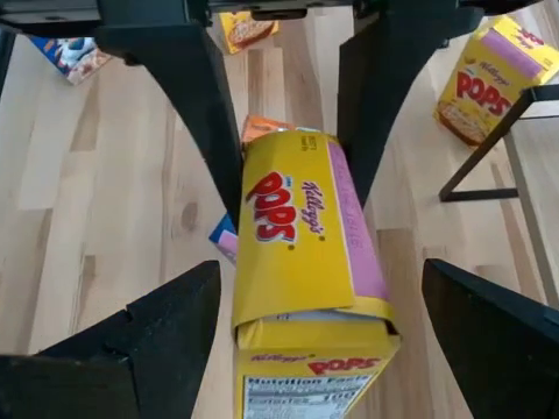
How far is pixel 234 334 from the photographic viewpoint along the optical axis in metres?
0.087

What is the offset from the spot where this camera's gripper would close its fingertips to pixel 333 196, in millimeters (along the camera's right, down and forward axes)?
(2, -22, -2)

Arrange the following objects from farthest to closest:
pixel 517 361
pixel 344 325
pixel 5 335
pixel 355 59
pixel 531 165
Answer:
pixel 5 335, pixel 531 165, pixel 355 59, pixel 344 325, pixel 517 361

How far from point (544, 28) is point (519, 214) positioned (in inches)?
10.25

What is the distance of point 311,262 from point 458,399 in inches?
12.95

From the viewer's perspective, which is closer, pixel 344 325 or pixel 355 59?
pixel 344 325

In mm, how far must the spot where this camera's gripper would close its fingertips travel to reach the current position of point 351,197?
24

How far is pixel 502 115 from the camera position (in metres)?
0.350

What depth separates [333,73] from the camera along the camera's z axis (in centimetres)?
46.4

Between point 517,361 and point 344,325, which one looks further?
point 344,325

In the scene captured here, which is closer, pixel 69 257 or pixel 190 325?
pixel 190 325

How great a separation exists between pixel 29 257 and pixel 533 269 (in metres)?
0.525

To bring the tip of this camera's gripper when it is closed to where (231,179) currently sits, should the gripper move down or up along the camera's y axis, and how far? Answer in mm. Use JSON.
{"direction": "up", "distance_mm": 28}

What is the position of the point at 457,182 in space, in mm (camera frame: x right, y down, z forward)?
(169, -26, 354)

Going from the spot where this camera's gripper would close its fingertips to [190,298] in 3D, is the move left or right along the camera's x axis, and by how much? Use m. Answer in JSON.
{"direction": "left", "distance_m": 0.033}

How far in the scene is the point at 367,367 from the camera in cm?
9.6

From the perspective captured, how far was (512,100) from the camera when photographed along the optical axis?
1.082ft

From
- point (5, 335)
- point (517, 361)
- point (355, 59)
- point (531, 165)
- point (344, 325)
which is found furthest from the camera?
point (5, 335)

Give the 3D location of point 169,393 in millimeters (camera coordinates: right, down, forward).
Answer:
(-22, 36, 75)

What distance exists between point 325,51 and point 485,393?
466 millimetres

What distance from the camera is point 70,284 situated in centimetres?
39.8

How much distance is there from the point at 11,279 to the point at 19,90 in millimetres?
249

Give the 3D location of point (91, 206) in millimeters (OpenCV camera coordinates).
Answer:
(-210, -3, 426)

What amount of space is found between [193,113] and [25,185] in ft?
1.390

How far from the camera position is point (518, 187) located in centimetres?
25.2

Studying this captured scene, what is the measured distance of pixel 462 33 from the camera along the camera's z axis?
103mm

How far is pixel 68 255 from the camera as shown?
1.342 feet
